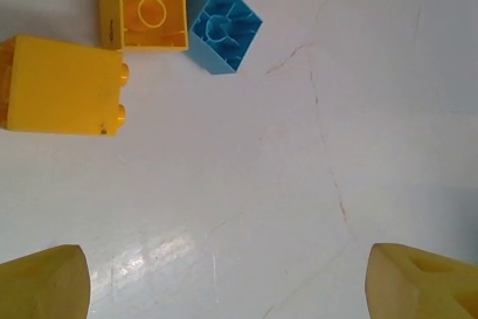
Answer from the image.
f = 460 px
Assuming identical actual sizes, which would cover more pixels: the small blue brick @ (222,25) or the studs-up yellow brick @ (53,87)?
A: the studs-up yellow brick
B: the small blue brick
A
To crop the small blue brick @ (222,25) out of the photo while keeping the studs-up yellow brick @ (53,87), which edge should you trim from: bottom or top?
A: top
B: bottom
A
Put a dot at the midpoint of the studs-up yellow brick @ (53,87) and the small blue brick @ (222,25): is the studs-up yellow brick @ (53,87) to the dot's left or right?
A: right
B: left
B
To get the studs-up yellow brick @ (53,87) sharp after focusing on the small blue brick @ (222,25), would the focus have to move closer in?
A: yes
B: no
A
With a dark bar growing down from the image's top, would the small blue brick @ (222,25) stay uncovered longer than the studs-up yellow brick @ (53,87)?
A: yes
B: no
B
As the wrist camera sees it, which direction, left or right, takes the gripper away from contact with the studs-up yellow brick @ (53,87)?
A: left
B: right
B
